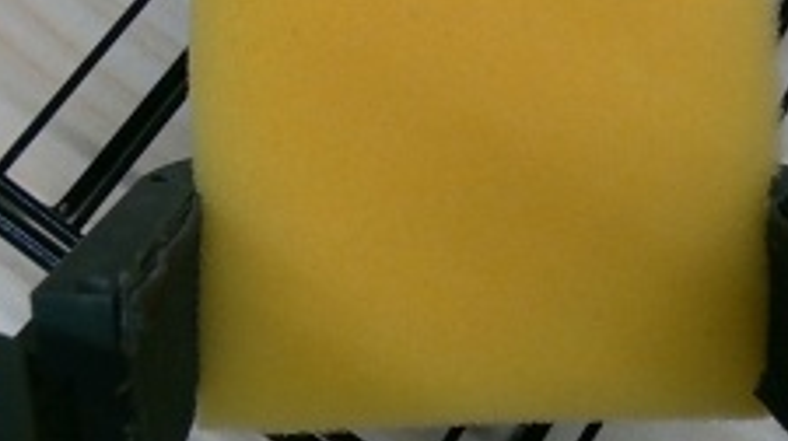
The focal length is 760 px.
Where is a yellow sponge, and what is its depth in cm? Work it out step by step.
Location: (485, 78)
Edges: (194, 83), (772, 83)
Size in the image = 772 - 194 = 578 px
Physical size: about 6.7 cm
Distance = focal length * physical size / size in the image = 760 * 6.7 / 578 = 8.8 cm
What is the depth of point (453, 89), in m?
0.088
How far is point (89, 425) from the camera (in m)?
0.069
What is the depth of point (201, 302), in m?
0.089
